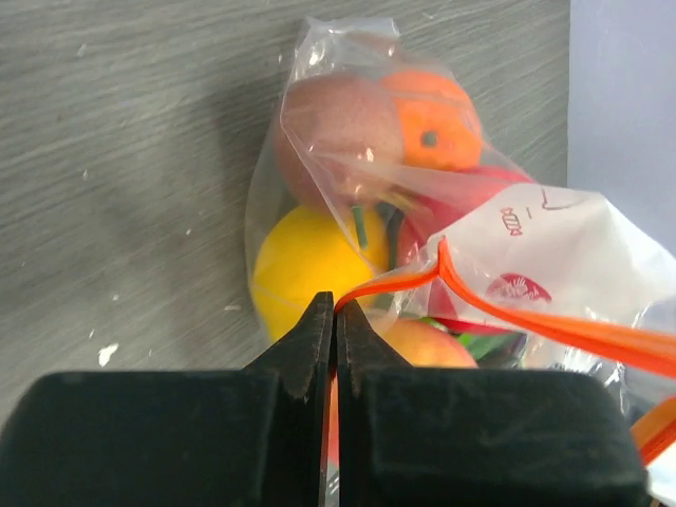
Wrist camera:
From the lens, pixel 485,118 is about 36 cm away.
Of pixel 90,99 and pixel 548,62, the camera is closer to pixel 90,99.
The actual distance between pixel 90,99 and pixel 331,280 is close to 12 cm.
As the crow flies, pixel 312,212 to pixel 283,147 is 3 cm.
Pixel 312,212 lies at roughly 19 cm from the camera.
